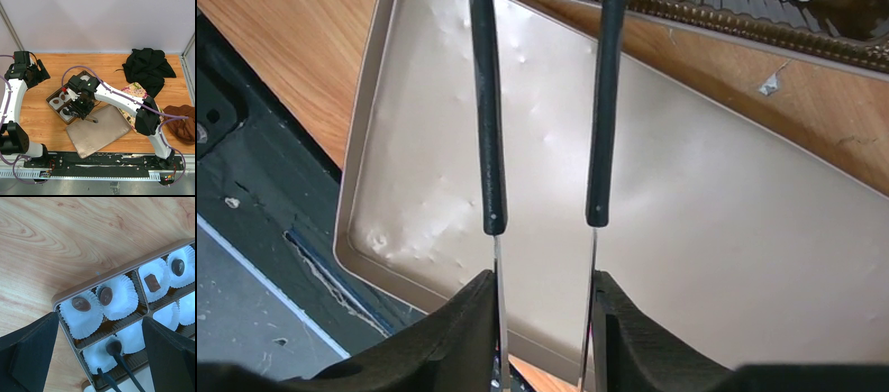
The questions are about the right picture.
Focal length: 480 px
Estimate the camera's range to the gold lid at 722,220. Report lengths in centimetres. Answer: The camera is 23.7 cm from the gold lid at 722,220.
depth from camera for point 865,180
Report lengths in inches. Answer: I'd say 8.3 in.
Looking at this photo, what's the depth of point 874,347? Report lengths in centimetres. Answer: The camera is 25.1 cm from point 874,347.
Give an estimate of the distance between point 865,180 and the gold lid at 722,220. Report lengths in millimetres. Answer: My estimate is 65 mm.
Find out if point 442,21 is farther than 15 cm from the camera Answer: Yes
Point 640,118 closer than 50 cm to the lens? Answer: Yes
